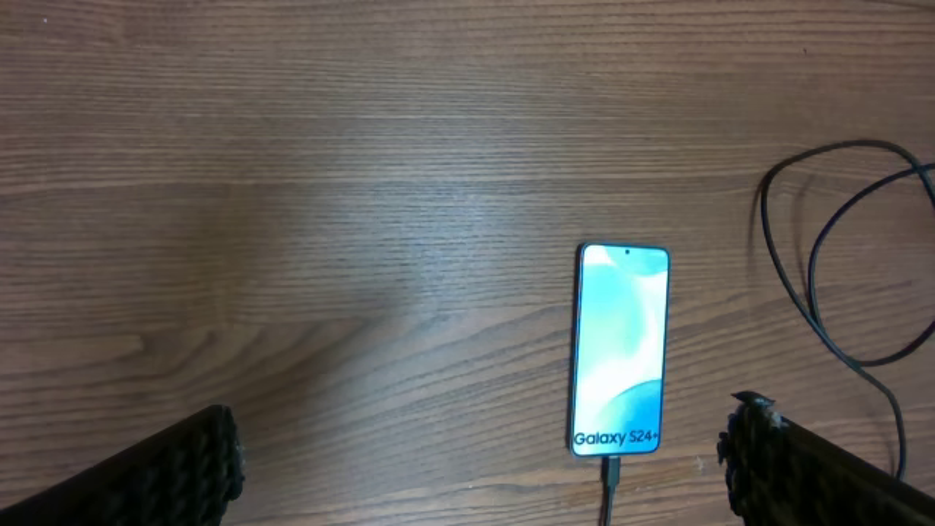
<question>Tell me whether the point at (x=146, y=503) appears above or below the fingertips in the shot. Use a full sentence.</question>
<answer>In the shot, the point at (x=146, y=503) is below the fingertips.</answer>
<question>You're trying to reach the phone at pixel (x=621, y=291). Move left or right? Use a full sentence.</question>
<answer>With the gripper as reference, the phone at pixel (x=621, y=291) sits to the right.</answer>
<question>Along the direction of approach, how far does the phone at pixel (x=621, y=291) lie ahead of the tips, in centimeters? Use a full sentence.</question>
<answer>Moving straight along its axis, the tool tip reaches the level of the phone at pixel (x=621, y=291) after 23.8 cm.</answer>
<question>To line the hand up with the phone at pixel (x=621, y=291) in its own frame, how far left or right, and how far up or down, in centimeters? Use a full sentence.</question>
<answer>It's 11.4 cm right and 10.2 cm down in the gripper's frame.</answer>
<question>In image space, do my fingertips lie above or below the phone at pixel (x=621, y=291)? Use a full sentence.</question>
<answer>The fingertips appear below the phone at pixel (x=621, y=291) in the photo.</answer>
